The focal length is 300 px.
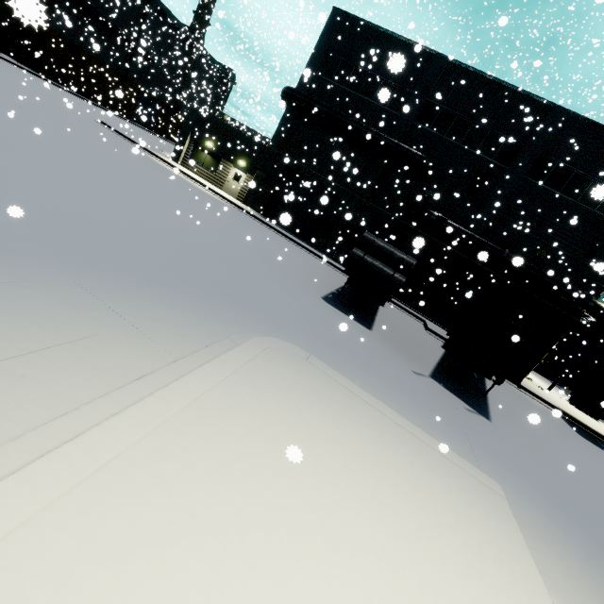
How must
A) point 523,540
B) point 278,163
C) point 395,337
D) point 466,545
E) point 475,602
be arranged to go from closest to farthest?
point 475,602, point 466,545, point 523,540, point 395,337, point 278,163

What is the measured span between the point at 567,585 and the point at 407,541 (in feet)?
11.4

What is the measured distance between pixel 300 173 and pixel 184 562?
2475cm

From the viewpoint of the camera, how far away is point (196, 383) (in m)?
3.86

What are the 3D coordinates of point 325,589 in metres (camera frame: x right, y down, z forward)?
(0.20, 2.43, 2.55)

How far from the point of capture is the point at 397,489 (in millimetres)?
4113

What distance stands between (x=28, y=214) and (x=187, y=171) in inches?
853

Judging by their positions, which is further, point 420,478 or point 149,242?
point 149,242

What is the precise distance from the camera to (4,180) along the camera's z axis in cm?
685

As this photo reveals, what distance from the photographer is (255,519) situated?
2768 mm

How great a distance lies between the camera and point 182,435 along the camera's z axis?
3143 mm

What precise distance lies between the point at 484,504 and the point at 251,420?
4.13 m

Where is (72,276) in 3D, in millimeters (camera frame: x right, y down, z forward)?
(-3825, -432, 5027)

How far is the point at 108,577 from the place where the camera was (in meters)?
1.95

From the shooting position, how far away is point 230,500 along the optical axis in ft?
9.16

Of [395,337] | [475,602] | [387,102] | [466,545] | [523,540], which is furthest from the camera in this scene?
[387,102]

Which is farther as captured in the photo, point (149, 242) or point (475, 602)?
point (149, 242)

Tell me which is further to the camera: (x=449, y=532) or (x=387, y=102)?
(x=387, y=102)

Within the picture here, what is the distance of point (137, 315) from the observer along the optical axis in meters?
4.97

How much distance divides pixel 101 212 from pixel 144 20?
50.7 meters

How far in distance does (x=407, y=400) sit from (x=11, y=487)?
7.36 metres

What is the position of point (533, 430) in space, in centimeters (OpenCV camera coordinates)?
(860, 478, 1121)

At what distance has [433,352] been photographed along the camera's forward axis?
14.2 m
